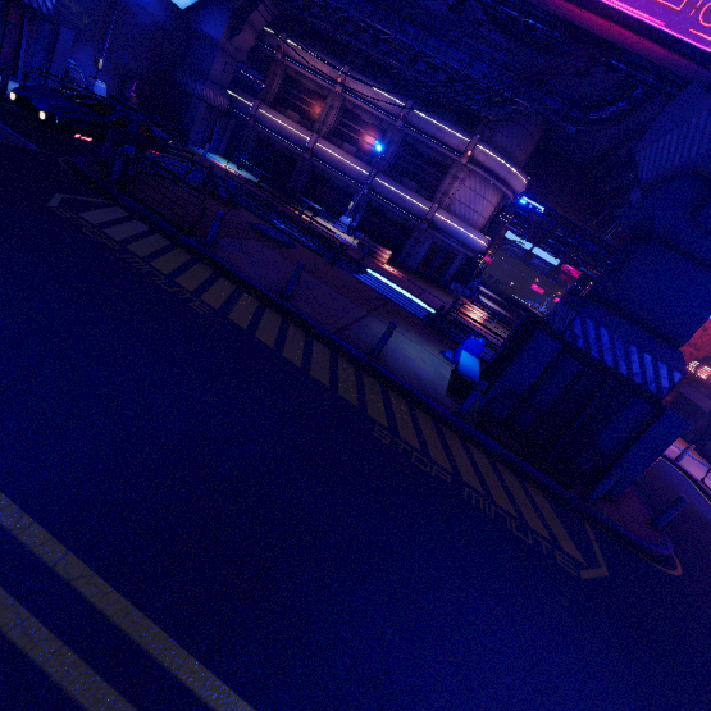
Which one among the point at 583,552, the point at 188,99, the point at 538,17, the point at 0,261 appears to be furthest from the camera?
the point at 188,99

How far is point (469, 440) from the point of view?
9.95 metres

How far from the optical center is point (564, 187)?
32.0 metres

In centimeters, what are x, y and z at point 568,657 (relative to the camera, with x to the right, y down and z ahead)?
(280, 397, 560)

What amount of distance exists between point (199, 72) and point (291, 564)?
31546 mm

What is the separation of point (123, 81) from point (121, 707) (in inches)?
1247

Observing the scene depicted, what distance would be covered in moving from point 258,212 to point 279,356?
14.4 meters

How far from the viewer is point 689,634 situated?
25.2 feet

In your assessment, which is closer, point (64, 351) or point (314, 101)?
point (64, 351)

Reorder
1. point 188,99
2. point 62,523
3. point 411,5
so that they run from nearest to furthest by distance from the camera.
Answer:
point 62,523 → point 411,5 → point 188,99

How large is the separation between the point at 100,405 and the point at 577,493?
10.2 metres

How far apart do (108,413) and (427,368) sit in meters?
8.97

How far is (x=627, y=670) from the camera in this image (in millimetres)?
5994

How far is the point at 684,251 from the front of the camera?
32.2 ft

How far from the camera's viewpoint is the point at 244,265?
11.6 m

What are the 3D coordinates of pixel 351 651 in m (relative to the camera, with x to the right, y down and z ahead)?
(-0.04, 2.89, 4.13)

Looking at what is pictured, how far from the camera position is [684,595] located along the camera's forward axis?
8.92 m

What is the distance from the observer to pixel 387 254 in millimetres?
25902

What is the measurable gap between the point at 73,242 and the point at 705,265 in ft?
46.2

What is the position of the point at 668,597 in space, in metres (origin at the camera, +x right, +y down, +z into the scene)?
(6.23, 4.80, 8.45)

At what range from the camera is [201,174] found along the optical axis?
21131 millimetres

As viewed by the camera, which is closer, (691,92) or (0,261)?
(0,261)

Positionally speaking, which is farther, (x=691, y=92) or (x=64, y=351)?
(x=691, y=92)
